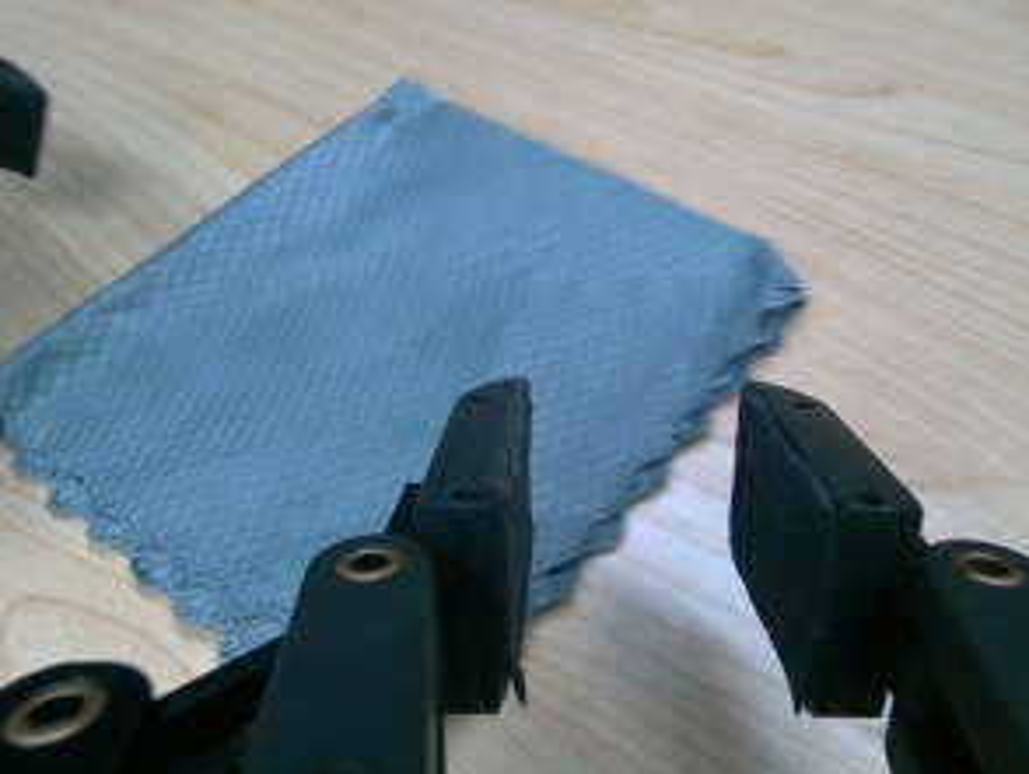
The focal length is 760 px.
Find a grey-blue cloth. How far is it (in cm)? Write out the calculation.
Position in the image: (435, 260)
Endpoints: (168, 591), (589, 170)
Size in the image = √((589 - 168)² + (591 - 170)²) = 595 px
True size ≈ 12.9 cm
Depth = focal length × true size / size in the image = 760 × 12.9 / 595 = 16.5 cm
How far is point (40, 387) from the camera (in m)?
0.16
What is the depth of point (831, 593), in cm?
7.2
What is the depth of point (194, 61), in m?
0.23
